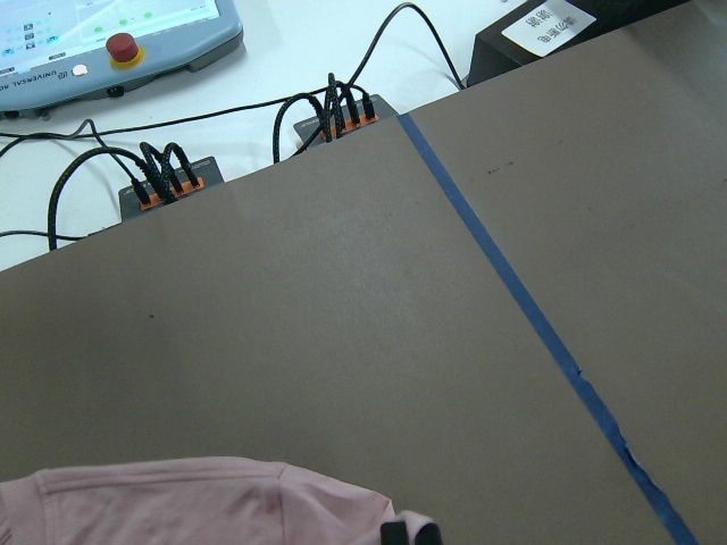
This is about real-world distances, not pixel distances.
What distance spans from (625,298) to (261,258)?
0.232 meters

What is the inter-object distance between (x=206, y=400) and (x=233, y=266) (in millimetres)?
89

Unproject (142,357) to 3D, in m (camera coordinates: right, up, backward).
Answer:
(-0.134, -0.052, -0.317)

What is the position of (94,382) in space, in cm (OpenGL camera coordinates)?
(-16.0, -6.6, -31.1)

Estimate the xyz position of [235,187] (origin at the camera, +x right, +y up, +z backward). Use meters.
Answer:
(-0.093, 0.059, -0.377)

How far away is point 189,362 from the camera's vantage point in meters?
0.315

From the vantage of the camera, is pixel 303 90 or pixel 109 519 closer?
pixel 109 519

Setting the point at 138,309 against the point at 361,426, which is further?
the point at 138,309

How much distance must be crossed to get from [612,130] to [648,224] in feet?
0.277

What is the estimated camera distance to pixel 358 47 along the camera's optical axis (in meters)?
0.581

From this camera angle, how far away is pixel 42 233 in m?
0.474

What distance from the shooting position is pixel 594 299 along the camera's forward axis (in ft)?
1.069

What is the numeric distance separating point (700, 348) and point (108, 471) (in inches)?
13.48

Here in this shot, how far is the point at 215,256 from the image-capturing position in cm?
35.0

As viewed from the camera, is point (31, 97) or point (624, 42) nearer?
point (624, 42)

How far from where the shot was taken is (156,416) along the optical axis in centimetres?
30.0

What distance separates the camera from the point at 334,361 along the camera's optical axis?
1.025 feet

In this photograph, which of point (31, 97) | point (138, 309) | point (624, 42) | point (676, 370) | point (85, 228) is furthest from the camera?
point (31, 97)

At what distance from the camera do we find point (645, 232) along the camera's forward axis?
0.348m

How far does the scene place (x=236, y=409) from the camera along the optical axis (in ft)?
0.986

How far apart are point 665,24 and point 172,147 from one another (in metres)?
0.425

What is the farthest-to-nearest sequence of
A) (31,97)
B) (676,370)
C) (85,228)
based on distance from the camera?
(31,97) > (85,228) > (676,370)

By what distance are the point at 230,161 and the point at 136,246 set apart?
0.180 m
